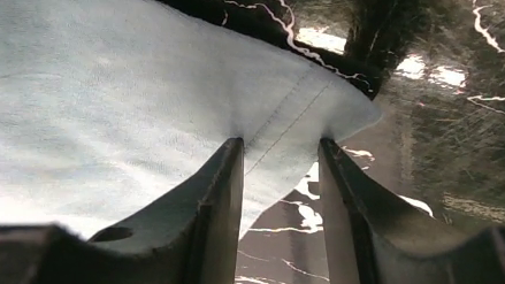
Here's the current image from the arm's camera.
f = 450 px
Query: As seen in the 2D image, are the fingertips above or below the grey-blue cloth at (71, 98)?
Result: In the 2D image, the fingertips are below the grey-blue cloth at (71, 98).
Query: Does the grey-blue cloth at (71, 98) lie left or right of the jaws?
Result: Left, judging by the image.
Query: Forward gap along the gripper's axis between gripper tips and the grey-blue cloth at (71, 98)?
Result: Around 0.006 m to go.
